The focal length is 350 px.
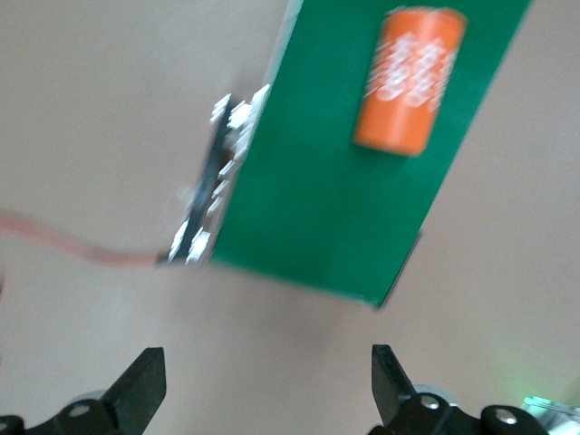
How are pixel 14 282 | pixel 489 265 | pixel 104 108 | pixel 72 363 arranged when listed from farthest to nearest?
1. pixel 489 265
2. pixel 72 363
3. pixel 14 282
4. pixel 104 108

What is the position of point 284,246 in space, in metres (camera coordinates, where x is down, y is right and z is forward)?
(0.019, -0.007, 0.270)

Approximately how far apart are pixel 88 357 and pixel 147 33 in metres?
0.310

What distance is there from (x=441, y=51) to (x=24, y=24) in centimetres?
29.7

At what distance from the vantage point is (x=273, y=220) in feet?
0.859

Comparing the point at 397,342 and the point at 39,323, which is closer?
the point at 39,323

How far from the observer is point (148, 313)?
0.346 meters

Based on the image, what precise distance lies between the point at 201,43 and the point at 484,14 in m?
0.206

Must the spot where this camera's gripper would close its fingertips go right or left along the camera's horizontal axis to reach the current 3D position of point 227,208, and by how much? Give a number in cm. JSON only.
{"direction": "left", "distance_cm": 3.7}

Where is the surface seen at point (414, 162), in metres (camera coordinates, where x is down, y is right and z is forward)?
(-0.043, 0.090, 0.259)

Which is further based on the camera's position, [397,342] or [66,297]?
[397,342]

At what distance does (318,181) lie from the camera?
25.6 cm

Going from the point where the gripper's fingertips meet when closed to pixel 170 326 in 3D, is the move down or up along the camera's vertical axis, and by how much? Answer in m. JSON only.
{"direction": "down", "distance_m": 0.045}

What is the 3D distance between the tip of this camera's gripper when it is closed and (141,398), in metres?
0.058

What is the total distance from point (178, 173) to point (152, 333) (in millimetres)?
167

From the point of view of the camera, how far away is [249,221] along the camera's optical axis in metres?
0.260

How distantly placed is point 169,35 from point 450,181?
285 millimetres

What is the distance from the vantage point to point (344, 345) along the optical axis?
1.288 feet

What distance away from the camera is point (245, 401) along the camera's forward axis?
39.8 centimetres

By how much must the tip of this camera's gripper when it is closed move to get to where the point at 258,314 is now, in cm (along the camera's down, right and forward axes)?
(3.4, -2.5, 20.0)

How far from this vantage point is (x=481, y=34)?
0.774ft

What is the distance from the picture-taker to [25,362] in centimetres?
34.5

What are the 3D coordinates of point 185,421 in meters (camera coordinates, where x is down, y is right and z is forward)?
(0.228, -0.122, 0.395)

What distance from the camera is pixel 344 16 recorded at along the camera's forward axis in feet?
0.733

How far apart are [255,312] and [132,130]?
20.7cm

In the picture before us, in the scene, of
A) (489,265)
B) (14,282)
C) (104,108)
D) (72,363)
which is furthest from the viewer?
(489,265)

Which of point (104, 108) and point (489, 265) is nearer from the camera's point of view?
point (104, 108)
